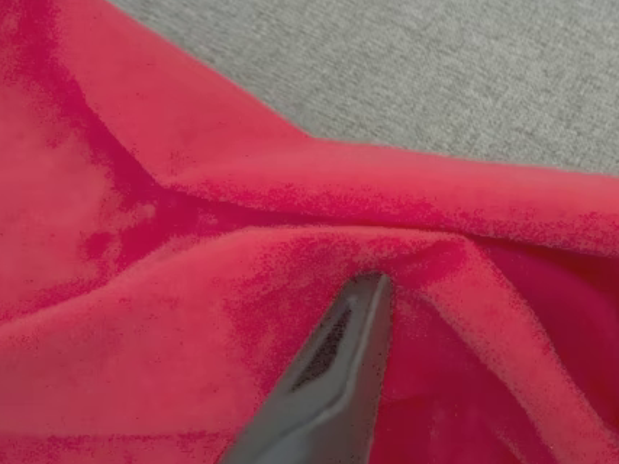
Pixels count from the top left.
The depth of the spot at [435, 134] is 18.0 cm.
The depth of the spot at [471, 94] is 18.3 cm.
The depth of the spot at [325, 67] is 19.5 cm.
The depth of the spot at [177, 179] is 14.7 cm.
